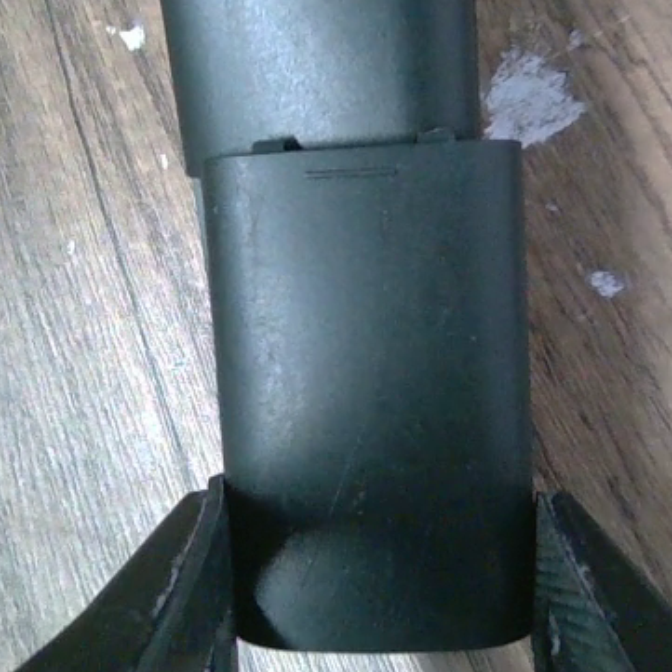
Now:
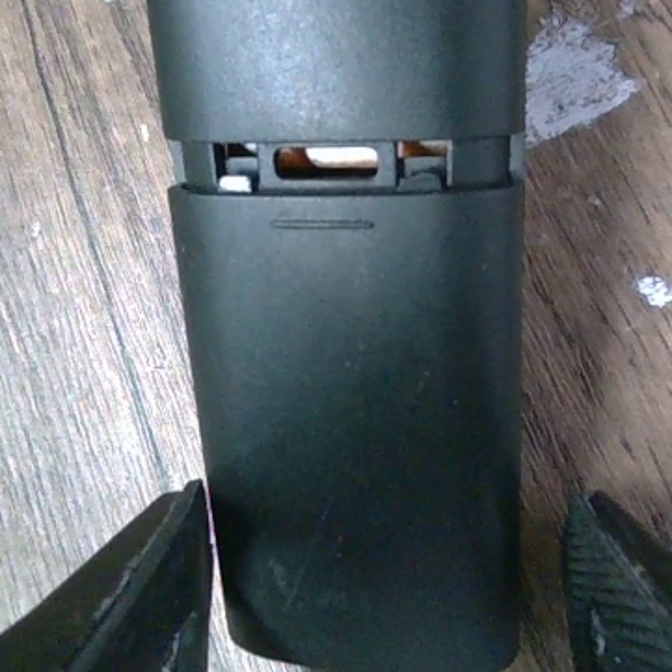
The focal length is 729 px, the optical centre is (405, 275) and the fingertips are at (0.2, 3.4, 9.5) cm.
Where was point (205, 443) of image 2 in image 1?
[225, 422]
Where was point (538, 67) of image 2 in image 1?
[501, 94]
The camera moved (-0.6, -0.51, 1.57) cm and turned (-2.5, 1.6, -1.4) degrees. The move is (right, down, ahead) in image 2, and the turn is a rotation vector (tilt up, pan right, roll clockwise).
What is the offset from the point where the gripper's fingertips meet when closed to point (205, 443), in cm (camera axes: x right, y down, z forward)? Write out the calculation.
In image 1: (225, 422)
Lens distortion: small
With the camera's turn undone = (225, 422) rotated by (2.5, -1.6, 1.4) degrees = (202, 385)
Parallax in y = 385 - 443 = -58 px
Pixels from centre = 385 - 275 = 110 px
Depth = (focal length × move down - pixels from centre × move ahead) / parallax = (729 × (-0.51) - 110 × 1.57) / (-58) = (-371.79 - 172.7) / (-58) = -544.49 / (-58) = 9.4 cm
Right of the camera = (x - centre x) × depth / focal length = (205 - 405) × 9.4 / 729 = -2.6 cm
Down from the camera = (y - centre y) × depth / focal length = (443 - 275) × 9.4 / 729 = 2.2 cm
From the fingertips = (right, down, depth) - fingertips = (-2.6, 2.2, 9.4) - (0.2, 3.4, 9.5) = (-2.8, -1.2, -0.1) cm
Between the fingers? maybe
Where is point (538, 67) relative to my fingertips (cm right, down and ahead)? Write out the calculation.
In image 1: (501, 94)
Lens distortion: small
With the camera's turn undone = (501, 94) rotated by (2.5, -1.6, 1.4) degrees = (486, 63)
Parallax in x = 486 - 538 = -52 px
Pixels from centre = 486 - 405 = 81 px
Depth = (focal length × move right - pixels from centre × move ahead) / parallax = (729 × (-0.6) - 81 × 1.57) / (-52) = (-437.4 - 127.17) / (-52) = -564.57 / (-52) = 10.9 cm
Right of the camera = (x - centre x) × depth / focal length = (538 - 405) × 10.9 / 729 = 2.0 cm
Down from the camera = (y - centre y) × depth / focal length = (67 - 275) × 10.9 / 729 = -3.1 cm
From the fingertips = (right, down, depth) - fingertips = (2.0, -3.1, 10.9) - (0.2, 3.4, 9.5) = (1.8, -6.5, 1.4) cm
Between the fingers? no
